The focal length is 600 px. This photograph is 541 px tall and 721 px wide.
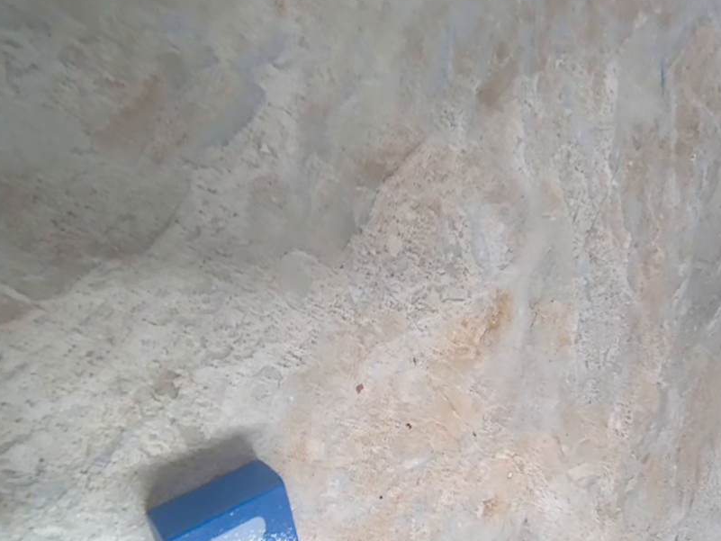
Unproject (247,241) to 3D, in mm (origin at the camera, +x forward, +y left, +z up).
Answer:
(141, 25, 5)

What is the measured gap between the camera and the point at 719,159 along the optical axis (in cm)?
24.4

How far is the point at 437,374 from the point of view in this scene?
0.576 ft

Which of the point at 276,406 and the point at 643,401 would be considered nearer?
the point at 276,406

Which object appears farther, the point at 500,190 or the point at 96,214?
the point at 500,190

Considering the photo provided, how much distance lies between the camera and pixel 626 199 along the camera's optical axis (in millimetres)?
216

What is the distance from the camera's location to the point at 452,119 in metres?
0.170

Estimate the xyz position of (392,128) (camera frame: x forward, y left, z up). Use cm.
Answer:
(16.0, -0.8, 3.1)

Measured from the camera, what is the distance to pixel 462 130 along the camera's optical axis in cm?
17.2

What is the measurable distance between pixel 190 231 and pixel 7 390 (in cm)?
4.6

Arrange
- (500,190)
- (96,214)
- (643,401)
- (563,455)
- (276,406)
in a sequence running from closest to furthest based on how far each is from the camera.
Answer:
(96,214) → (276,406) → (500,190) → (563,455) → (643,401)

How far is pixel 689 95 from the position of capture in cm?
22.8

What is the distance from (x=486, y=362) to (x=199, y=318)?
92mm

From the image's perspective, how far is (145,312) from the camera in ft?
0.424

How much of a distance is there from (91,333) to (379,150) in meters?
0.078

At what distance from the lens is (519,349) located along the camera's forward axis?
0.636ft

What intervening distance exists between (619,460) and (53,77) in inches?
8.78

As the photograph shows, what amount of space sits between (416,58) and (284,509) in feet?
0.354

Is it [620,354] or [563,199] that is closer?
[563,199]

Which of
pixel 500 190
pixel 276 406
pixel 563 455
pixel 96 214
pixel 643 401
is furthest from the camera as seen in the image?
pixel 643 401

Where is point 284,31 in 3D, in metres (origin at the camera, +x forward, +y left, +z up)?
(0.142, 0.016, 0.046)

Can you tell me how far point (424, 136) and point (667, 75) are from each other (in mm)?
108

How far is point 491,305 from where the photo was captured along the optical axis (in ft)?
0.606
